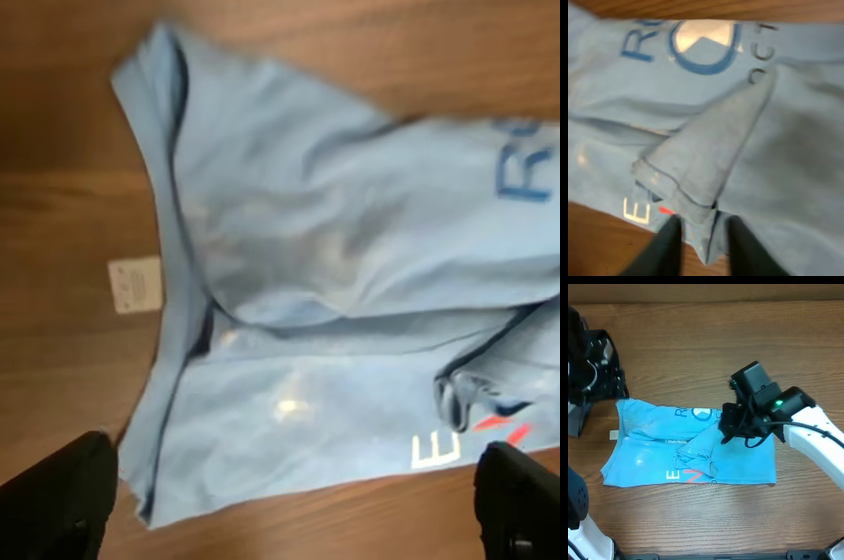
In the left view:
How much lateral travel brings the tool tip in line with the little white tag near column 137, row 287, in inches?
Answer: 3.1 left
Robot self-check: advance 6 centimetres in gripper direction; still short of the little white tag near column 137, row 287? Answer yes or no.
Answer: yes
